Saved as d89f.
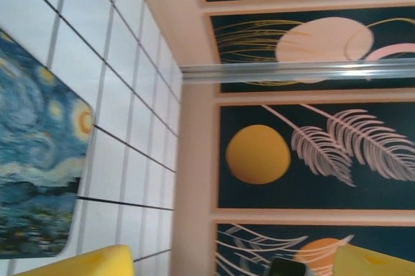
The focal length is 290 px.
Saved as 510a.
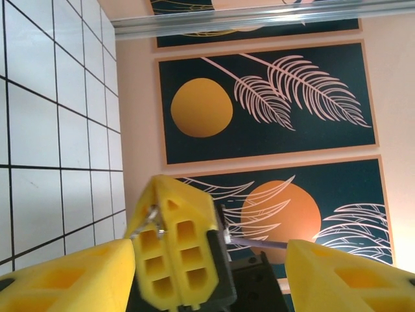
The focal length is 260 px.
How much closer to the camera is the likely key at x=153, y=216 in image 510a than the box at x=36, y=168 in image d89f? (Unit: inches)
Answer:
2.7
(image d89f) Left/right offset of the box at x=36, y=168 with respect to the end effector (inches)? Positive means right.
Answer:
-5.2
